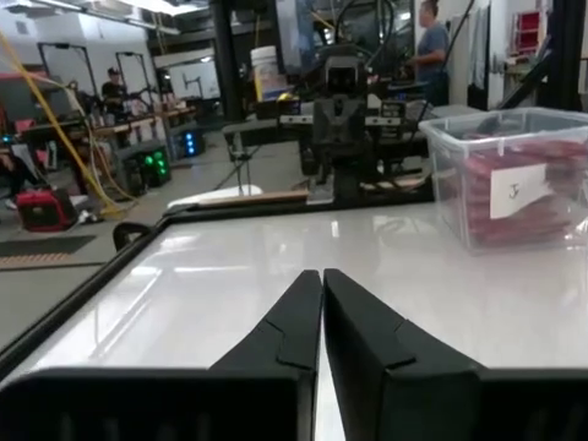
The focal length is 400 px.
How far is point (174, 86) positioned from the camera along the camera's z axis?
5125mm

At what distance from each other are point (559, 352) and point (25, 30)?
20.048 ft

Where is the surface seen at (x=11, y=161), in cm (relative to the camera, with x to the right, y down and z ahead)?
(-326.5, -68.7, 449.6)

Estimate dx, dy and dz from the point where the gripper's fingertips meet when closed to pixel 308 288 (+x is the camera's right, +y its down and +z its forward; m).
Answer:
(-0.005, -0.004, -0.017)

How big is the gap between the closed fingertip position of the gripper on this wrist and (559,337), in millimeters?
337

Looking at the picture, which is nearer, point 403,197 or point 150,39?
point 403,197

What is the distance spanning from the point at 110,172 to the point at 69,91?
0.948 metres

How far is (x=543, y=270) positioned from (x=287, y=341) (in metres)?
0.484

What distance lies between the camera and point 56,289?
8.781 ft

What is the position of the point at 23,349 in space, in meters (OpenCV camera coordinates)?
(-0.295, 0.141, 0.423)

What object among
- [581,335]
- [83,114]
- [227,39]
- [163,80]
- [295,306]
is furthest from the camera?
[163,80]

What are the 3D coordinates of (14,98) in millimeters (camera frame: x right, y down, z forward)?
(-3518, -1532, 4892)

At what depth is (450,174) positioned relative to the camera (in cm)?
54.8

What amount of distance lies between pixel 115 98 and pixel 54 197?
1.436m

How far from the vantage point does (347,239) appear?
2.026ft

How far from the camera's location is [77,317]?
19.36 inches

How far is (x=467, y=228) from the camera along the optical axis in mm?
510

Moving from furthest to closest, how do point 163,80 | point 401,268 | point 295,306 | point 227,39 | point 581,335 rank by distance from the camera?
point 163,80 → point 227,39 → point 401,268 → point 581,335 → point 295,306

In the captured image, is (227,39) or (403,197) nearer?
(403,197)

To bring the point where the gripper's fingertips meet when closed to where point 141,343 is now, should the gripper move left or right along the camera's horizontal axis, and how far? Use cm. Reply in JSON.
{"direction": "left", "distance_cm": 17.2}

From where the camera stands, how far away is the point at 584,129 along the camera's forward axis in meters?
0.429

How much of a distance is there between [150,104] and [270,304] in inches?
196.38

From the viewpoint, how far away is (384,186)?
78.1 centimetres

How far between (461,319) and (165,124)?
5.095 metres

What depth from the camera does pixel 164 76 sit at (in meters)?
5.072

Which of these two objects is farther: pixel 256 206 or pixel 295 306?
pixel 256 206

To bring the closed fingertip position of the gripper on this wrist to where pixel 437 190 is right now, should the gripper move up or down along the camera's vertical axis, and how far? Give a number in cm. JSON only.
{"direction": "up", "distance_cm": 7.0}
